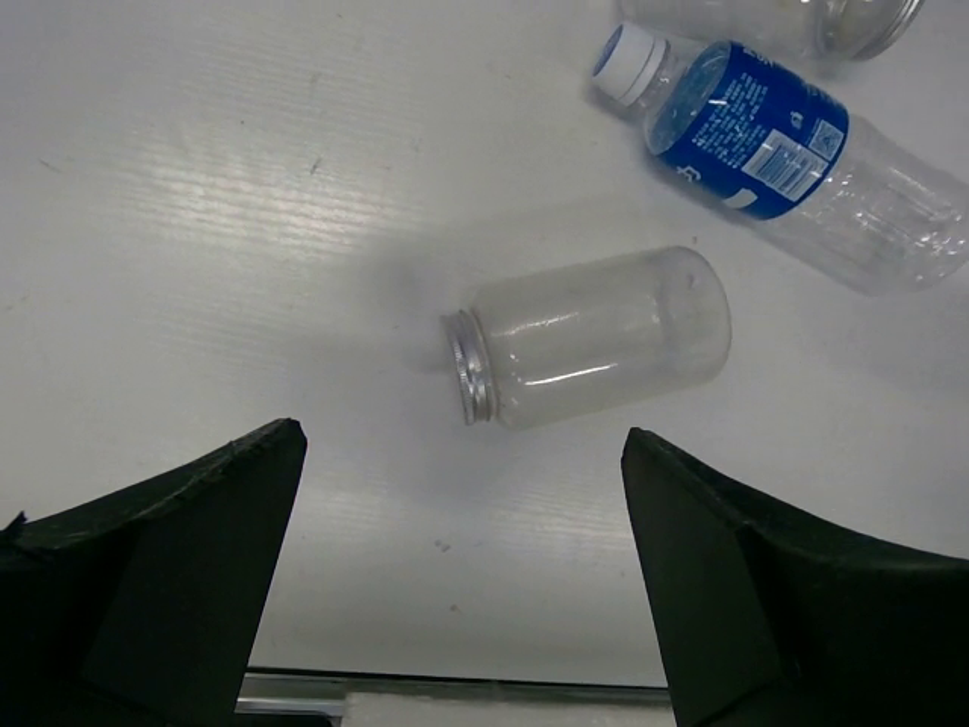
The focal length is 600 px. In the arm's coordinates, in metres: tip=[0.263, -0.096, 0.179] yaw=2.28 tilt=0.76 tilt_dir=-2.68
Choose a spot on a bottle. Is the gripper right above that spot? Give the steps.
Bottle: pixel (748, 132)
Going straight down, the gripper lands at: (403, 353)
Gap right in the picture: about 0.147 m
Gap up in the picture: about 0.103 m
Picture right, in the arm's axes = (cos(yaw), sin(yaw)) = (cos(2.28), sin(2.28)) = (-0.651, 0.759)
Picture up, in the arm's axes = (-sin(yaw), cos(yaw)) = (-0.759, -0.651)
Move = gap right * picture right + gap up * picture up = 0.147 * (-0.651, 0.759) + 0.103 * (-0.759, -0.651) = (-0.174, 0.045) m
New position = tip + move = (0.263, -0.096) + (-0.174, 0.045) = (0.089, -0.051) m
Distance to move = sqrt((-0.174)^2 + 0.045^2) = 0.180 m
Lined up (within 0.02 m)? 0.180 >= 0.02, so no
